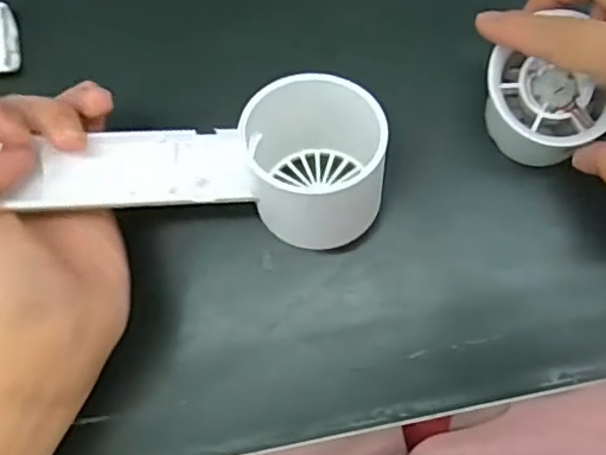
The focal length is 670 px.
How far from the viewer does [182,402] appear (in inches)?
12.86

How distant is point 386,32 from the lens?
350 millimetres

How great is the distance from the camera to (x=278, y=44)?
35.5 cm

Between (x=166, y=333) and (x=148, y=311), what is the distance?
1.5 centimetres

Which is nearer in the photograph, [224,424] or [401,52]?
[224,424]

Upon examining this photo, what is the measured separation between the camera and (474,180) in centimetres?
32.9

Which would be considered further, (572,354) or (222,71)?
(222,71)

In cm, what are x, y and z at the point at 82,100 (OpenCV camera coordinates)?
(-8.5, -5.1, 29.5)

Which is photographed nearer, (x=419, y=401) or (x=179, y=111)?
(x=419, y=401)

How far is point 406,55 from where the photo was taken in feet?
1.140

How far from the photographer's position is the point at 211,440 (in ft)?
1.037

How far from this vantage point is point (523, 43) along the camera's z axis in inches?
9.43

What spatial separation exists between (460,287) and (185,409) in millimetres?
140

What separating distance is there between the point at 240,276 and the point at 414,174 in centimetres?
10.0

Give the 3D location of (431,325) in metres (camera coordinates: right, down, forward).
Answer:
(0.062, 0.047, 0.311)

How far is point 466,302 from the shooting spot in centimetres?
31.3

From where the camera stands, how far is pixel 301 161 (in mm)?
319

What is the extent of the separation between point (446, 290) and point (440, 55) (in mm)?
124

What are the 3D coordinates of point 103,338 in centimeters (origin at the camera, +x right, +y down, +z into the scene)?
(-7.8, 4.5, 29.5)

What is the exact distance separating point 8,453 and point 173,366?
7.3cm
